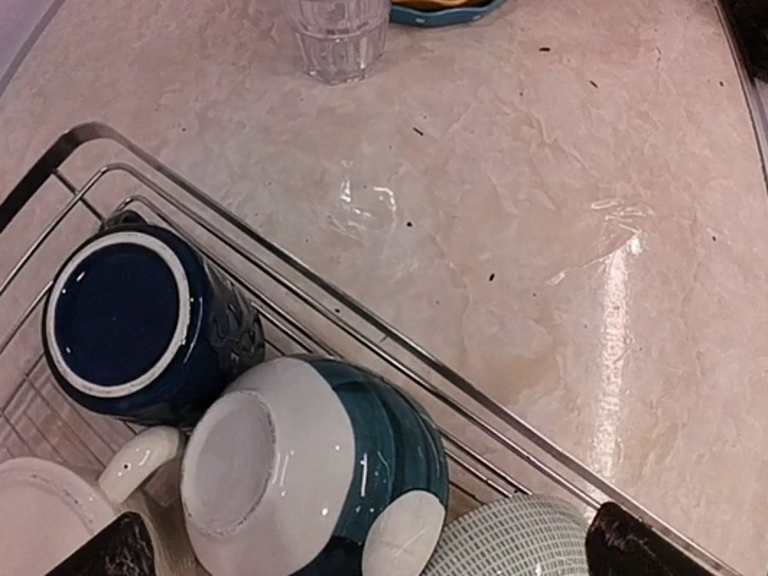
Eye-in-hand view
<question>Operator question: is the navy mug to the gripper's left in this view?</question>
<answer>yes</answer>
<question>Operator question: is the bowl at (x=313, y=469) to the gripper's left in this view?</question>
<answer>yes</answer>
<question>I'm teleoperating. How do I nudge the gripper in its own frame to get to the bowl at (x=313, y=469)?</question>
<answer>left 1.7 cm / down 3.3 cm / forward 5.3 cm</answer>
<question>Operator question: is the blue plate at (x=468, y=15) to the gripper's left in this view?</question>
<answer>no</answer>
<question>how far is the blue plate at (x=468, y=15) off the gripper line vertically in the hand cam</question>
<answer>up 12.6 cm</answer>
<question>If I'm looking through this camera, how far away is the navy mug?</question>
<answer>18.7 cm</answer>
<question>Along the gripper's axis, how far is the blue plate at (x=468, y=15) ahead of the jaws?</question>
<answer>36.5 cm</answer>
